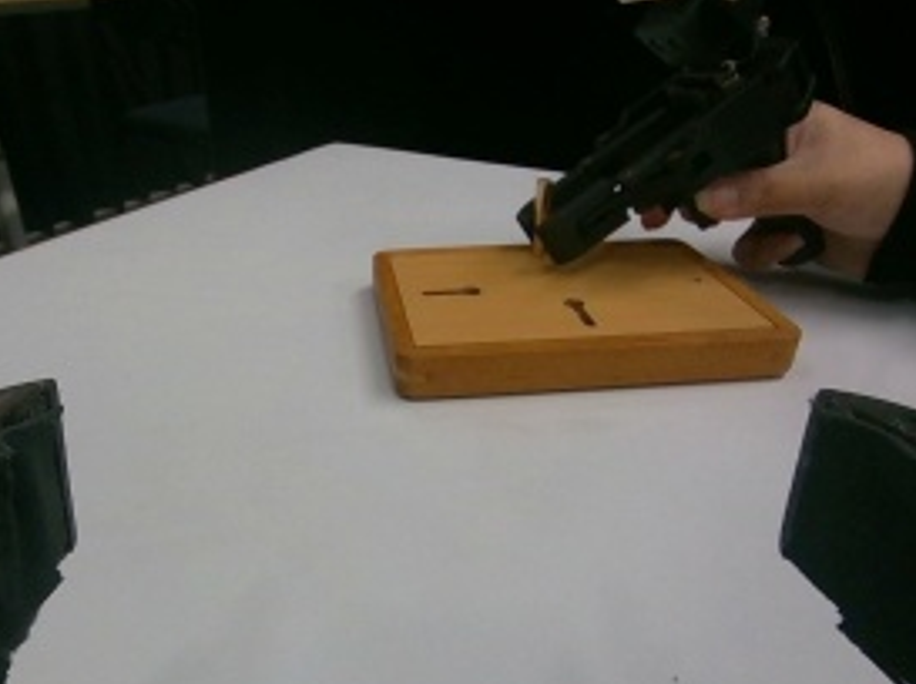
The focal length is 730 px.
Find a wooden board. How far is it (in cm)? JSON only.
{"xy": [504, 326], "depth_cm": 31.1}
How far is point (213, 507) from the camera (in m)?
0.248
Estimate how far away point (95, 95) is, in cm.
234.5
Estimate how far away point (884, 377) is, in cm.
31.0
